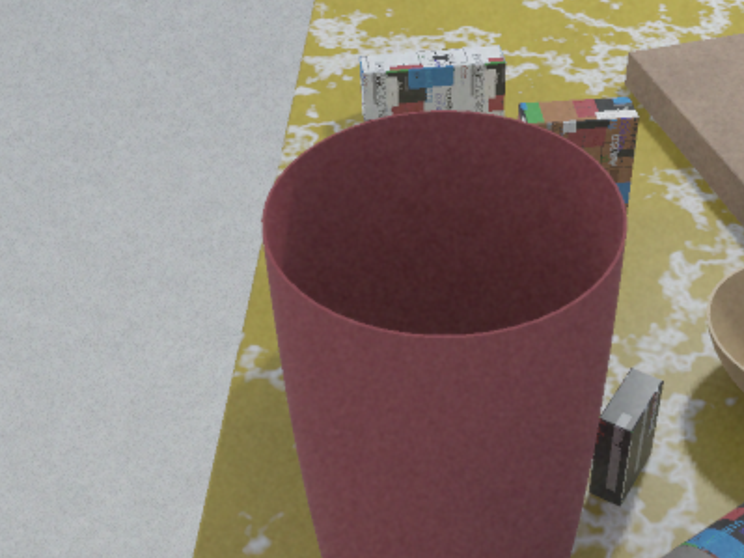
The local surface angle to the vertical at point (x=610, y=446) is 0°.
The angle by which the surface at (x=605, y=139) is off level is 90°.
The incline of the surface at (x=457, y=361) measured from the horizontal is 90°.
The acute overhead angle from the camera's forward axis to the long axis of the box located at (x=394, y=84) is 86°.
